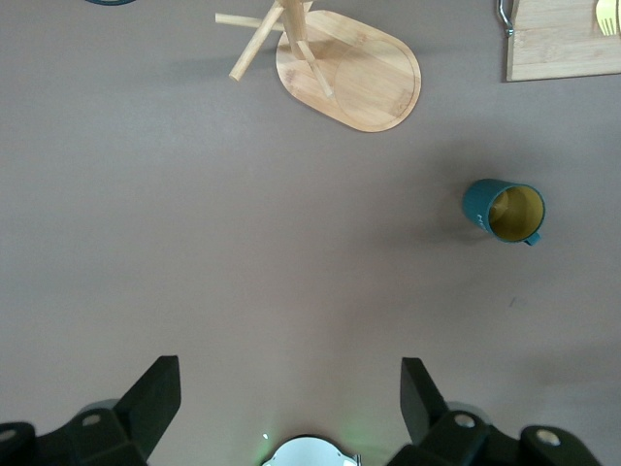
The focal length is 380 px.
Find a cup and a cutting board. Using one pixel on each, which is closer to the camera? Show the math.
Cup: pixel (507, 209), depth: about 58.5 cm
Cutting board: pixel (557, 41), depth: about 52.8 cm
Depths: 52.8 < 58.5
Answer: cutting board
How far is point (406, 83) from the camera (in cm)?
55.0
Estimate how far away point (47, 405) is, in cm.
71.1
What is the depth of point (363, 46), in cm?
53.8
